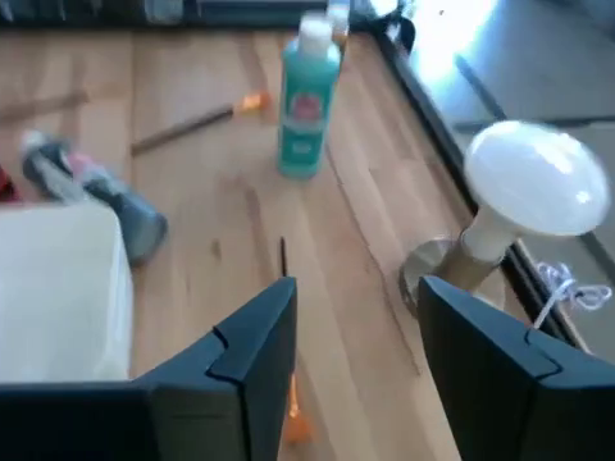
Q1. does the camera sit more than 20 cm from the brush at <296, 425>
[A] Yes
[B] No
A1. [A]

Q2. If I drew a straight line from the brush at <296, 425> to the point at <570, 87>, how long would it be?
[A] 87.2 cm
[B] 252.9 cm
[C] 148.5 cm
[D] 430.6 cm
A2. [B]

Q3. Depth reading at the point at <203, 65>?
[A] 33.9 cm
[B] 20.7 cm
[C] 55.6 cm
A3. [C]

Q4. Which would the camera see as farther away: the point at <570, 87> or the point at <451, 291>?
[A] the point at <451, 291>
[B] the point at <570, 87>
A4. [B]

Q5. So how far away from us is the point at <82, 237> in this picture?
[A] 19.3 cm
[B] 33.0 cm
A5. [B]

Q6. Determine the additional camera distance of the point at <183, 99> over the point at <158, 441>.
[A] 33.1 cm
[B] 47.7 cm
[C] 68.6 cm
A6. [B]

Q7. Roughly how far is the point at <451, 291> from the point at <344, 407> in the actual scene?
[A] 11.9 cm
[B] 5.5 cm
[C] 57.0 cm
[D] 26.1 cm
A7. [D]

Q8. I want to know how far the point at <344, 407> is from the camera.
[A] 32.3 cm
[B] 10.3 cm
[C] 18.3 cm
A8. [A]

